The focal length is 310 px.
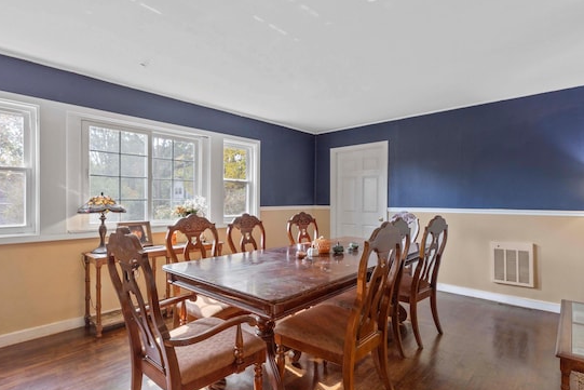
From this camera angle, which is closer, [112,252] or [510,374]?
[112,252]

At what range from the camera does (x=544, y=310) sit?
337 centimetres

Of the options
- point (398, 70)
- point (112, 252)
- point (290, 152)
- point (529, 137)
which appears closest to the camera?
point (112, 252)

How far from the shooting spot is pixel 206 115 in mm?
4137

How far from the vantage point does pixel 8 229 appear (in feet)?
8.98

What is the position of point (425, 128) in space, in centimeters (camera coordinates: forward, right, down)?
(440, 190, -94)

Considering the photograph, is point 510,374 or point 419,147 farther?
point 419,147

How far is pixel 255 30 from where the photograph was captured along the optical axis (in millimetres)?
2279

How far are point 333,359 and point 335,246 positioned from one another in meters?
1.04

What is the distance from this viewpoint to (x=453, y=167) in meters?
4.14

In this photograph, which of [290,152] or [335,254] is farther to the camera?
[290,152]

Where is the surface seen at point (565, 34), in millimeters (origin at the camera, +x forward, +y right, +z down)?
(2253, 1994, -1171)

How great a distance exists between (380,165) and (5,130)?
4.40 m

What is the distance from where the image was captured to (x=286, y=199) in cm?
522

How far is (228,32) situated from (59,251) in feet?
8.06

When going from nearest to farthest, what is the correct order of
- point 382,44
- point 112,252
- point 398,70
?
point 112,252, point 382,44, point 398,70

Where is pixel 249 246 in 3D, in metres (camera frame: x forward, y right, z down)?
(3.54, -0.47, 0.59)

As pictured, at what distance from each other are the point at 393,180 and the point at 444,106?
124 cm

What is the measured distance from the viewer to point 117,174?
11.1 feet

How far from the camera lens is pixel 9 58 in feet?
8.93

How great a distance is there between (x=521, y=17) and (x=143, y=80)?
3267 mm

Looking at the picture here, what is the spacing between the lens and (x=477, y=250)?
3.89 metres

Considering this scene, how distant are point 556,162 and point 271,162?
362 cm
